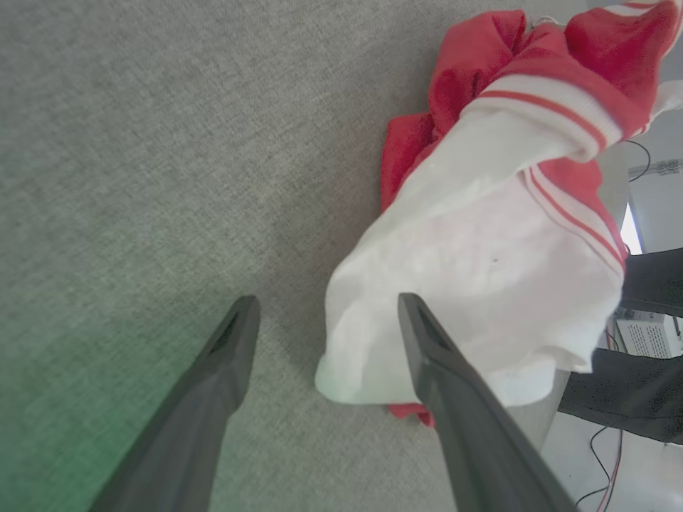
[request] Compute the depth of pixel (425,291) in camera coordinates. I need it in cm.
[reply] 11.7 cm
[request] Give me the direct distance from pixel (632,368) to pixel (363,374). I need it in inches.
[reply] 26.7 in
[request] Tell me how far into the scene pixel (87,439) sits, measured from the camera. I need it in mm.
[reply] 87 mm
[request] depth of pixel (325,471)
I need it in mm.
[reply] 133 mm
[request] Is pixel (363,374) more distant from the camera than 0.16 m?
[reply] no
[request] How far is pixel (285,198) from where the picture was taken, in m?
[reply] 0.135 m
